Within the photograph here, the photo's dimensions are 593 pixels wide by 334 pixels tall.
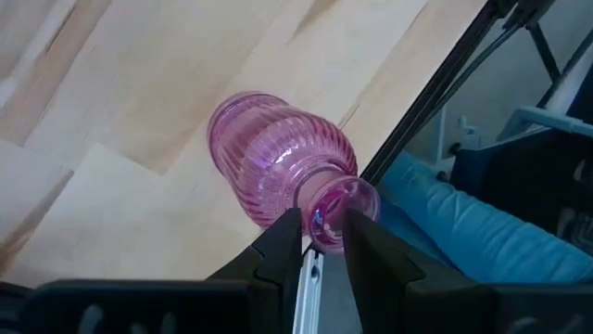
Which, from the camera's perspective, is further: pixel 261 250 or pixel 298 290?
pixel 298 290

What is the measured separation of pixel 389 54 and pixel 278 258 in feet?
0.732

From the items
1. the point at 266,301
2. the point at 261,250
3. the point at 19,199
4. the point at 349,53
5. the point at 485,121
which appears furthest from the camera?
the point at 485,121

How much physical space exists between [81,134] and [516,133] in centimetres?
121.7

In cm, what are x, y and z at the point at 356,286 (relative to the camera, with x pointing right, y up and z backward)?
(1.7, -3.4, -8.8)

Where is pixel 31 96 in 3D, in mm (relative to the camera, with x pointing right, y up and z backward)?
(-145, 40, -162)

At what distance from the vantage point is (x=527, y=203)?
0.906 metres

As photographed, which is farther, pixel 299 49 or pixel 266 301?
pixel 299 49

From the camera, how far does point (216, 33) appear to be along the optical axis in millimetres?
188

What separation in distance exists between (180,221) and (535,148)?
1.098 metres

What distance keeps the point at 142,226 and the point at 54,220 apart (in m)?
0.050

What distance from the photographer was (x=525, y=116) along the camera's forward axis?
0.994 m

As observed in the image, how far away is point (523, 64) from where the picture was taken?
1.563 meters

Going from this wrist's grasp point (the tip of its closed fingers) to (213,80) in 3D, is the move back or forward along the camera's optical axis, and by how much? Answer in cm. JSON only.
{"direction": "forward", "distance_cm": 8.7}

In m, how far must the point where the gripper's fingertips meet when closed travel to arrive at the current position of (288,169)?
0.026

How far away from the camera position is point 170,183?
207 mm

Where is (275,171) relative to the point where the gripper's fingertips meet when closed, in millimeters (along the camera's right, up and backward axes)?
(-19, 18, -13)

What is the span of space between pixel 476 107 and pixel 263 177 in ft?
5.603

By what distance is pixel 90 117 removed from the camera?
0.176m

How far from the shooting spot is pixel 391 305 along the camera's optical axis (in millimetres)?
65

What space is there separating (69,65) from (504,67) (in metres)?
1.849

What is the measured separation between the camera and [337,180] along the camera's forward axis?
105mm

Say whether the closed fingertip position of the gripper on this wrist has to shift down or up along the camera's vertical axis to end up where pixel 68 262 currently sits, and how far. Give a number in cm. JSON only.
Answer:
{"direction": "down", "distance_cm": 4.2}

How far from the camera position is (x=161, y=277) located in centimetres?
22.9

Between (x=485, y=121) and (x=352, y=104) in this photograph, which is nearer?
(x=352, y=104)

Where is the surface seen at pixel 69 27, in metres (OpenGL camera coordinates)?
(-0.123, 0.076, -0.159)

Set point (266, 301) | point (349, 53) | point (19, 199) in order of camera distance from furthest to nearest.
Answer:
point (349, 53) → point (19, 199) → point (266, 301)
